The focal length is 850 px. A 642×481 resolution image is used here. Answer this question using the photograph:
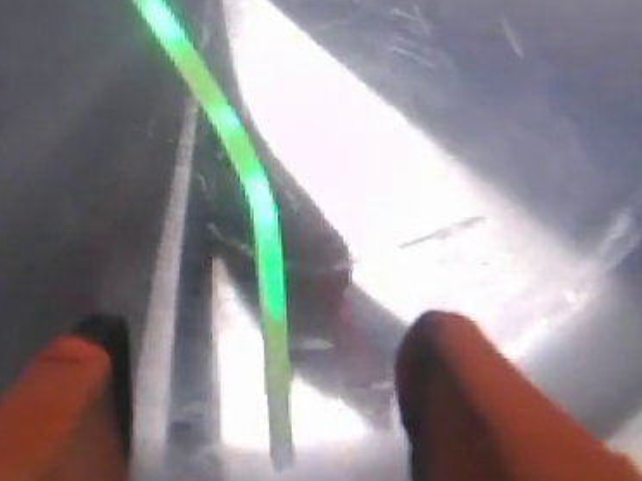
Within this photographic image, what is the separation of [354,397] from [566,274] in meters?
0.051

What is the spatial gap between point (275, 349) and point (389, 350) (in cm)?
2.4

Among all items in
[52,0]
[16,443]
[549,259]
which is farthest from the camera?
[549,259]

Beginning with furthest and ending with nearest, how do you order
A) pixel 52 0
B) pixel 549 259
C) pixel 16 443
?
pixel 549 259 → pixel 52 0 → pixel 16 443

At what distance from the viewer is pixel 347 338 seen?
18.0 cm

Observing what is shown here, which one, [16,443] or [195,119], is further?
[195,119]

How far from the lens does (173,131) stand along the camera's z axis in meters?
0.167

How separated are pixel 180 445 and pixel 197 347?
20 mm

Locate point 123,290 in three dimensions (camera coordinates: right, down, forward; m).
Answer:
(-0.040, 0.010, 0.171)

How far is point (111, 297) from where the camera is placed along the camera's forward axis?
171 millimetres

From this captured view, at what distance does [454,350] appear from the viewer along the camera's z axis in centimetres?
10.5

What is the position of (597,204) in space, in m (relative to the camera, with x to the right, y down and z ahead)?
(0.058, -0.008, 0.182)

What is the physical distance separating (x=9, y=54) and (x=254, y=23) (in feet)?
0.158

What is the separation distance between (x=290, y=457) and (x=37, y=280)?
63 millimetres

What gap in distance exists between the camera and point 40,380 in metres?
0.094

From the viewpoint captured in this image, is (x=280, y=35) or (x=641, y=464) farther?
(x=641, y=464)

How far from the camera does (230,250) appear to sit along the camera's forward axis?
0.173m

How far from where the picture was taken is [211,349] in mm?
175

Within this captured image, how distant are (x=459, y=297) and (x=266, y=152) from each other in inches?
1.98

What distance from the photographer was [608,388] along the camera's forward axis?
18.2 centimetres

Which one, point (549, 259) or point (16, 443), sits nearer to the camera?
point (16, 443)

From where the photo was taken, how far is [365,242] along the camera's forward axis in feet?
0.578

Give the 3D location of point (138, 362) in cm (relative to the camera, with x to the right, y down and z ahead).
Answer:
(-3.7, 2.5, 17.3)
